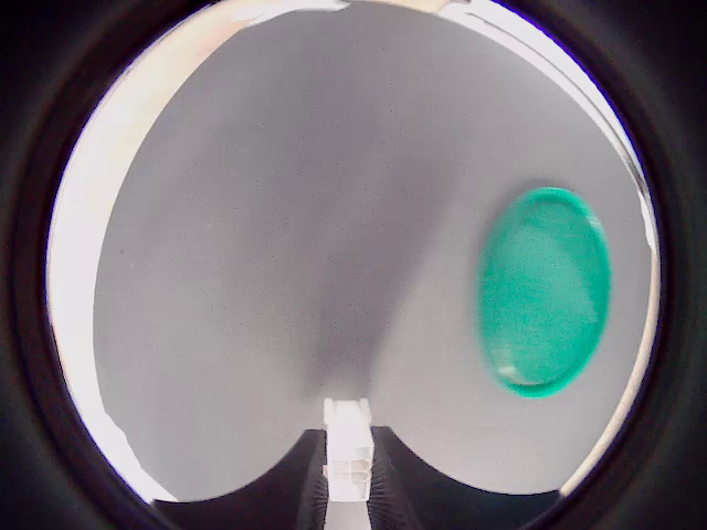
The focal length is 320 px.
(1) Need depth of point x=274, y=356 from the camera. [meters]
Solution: 0.100
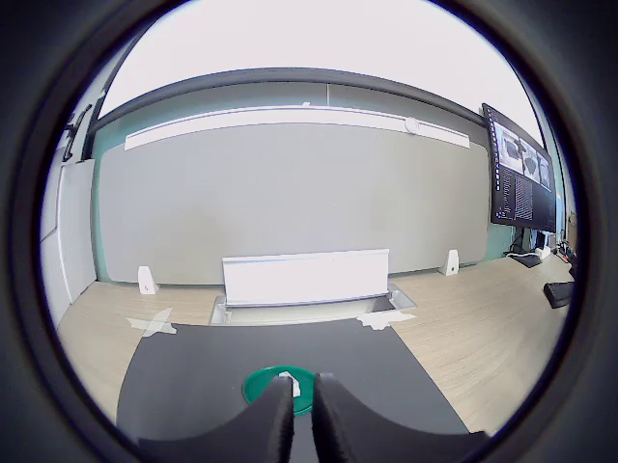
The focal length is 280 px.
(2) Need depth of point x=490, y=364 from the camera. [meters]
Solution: 0.233
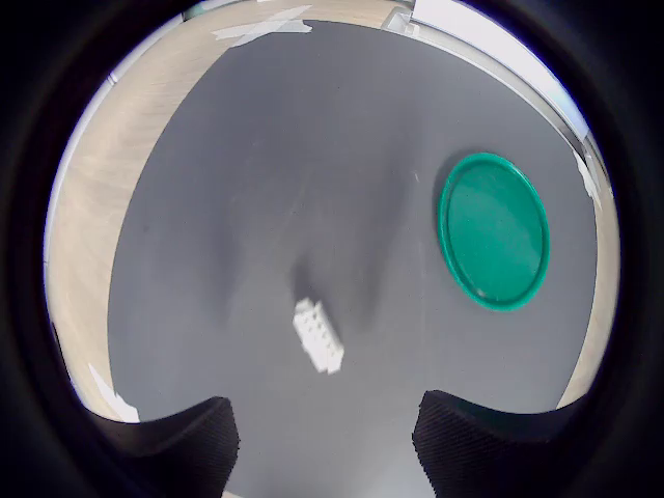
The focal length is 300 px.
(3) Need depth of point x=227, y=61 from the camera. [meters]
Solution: 0.147
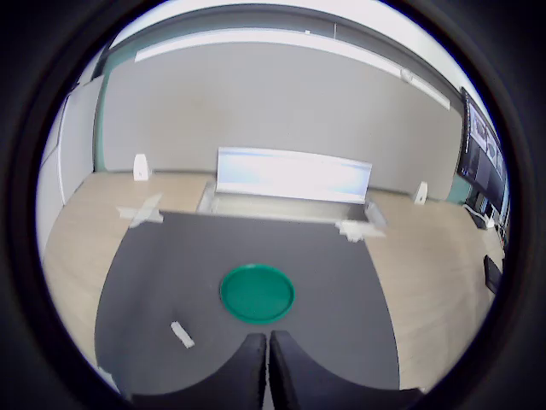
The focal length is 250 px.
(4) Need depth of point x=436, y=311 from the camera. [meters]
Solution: 0.244
